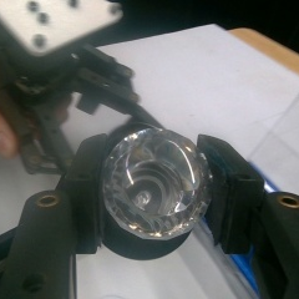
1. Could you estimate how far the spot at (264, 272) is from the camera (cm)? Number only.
7.0
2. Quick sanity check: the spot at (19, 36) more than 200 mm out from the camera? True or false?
False.
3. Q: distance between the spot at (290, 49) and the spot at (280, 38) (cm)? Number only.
9.4
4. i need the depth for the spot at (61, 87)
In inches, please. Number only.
7.5
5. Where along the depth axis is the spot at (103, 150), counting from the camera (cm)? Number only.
9.4
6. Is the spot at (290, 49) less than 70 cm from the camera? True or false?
False.
